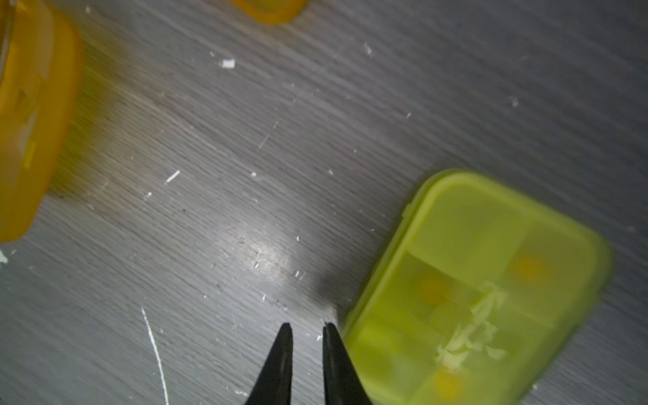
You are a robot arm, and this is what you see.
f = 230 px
From the viewpoint of this photo, the surface at (85, 41) is 104 mm away.
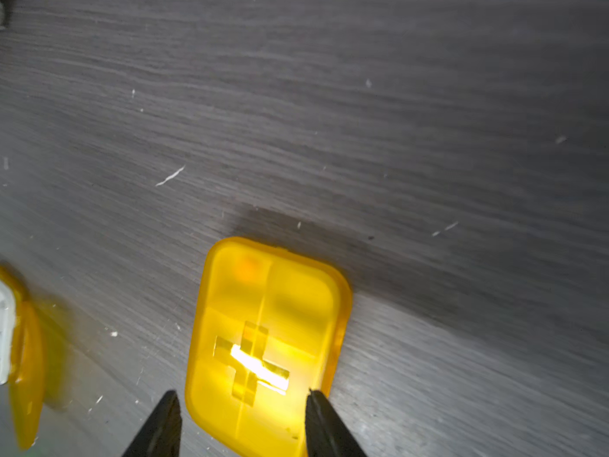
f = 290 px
From the viewpoint of this photo, the surface at (27, 142) is 199 mm away.
